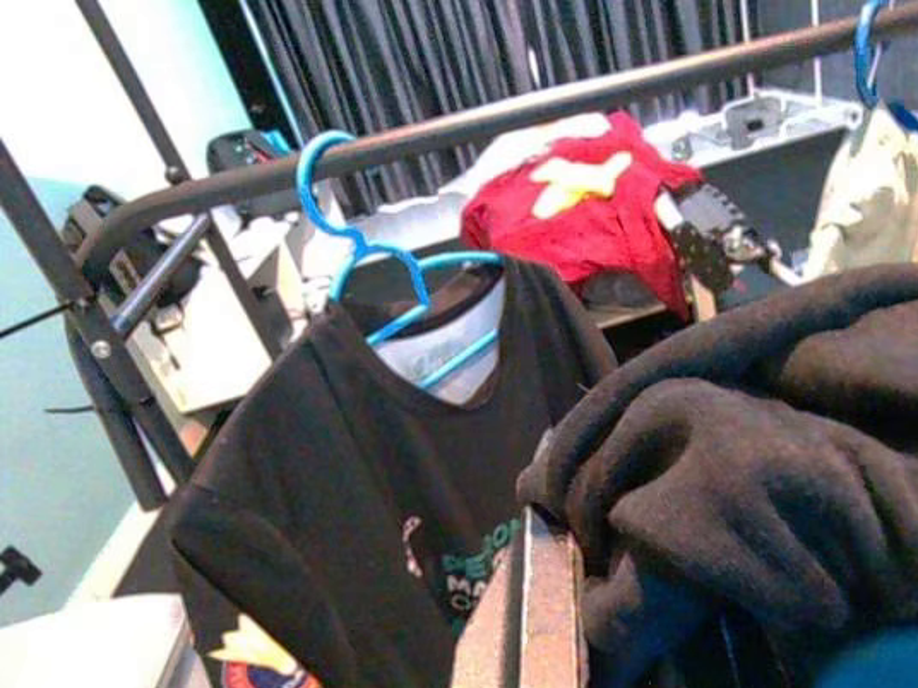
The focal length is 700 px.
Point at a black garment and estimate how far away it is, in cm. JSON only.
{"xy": [865, 445], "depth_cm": 7.2}
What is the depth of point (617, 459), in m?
0.077
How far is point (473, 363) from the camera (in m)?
0.512
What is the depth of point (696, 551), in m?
0.066
